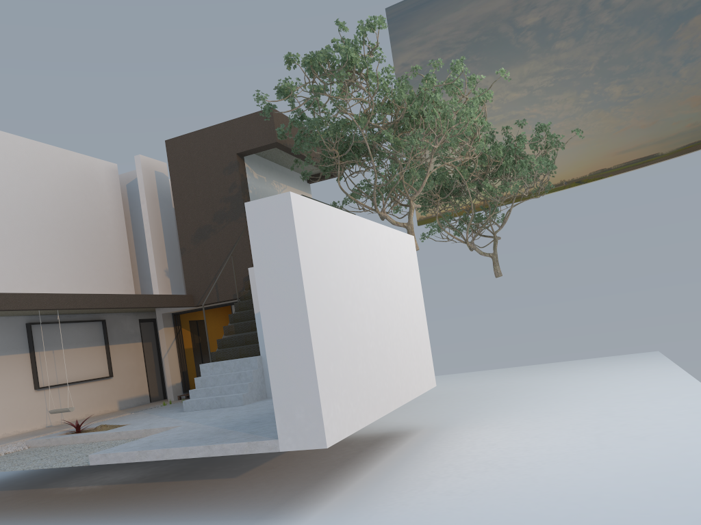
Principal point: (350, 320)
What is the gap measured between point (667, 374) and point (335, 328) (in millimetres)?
8291

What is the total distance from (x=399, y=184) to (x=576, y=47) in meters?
11.6

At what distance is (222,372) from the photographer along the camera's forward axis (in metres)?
10.4

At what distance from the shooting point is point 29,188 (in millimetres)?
12079

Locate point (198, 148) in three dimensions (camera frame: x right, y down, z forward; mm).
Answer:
(-3294, -3718, 13131)

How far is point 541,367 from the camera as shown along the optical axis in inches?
638

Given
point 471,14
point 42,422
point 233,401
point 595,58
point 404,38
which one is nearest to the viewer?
point 233,401

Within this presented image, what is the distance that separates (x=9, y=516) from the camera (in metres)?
7.51

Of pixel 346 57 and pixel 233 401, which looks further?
pixel 233 401

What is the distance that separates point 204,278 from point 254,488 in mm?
7045

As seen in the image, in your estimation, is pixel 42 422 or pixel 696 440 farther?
pixel 42 422

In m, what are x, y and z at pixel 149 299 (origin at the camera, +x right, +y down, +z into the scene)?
(-3.99, -0.41, 11.99)

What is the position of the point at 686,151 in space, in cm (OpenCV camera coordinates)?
(1003, -502, 1801)

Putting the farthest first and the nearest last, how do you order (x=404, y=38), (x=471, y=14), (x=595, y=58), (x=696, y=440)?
(x=404, y=38) → (x=471, y=14) → (x=595, y=58) → (x=696, y=440)

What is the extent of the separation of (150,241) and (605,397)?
1025 cm

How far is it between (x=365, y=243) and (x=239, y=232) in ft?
20.3

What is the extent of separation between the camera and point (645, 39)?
1862 centimetres

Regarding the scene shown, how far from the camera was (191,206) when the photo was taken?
43.5 ft

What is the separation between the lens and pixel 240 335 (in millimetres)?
10903

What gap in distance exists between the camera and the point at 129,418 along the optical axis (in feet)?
33.5

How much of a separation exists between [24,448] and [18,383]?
2766mm

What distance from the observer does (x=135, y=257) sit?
15.3 meters

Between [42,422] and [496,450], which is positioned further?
[42,422]
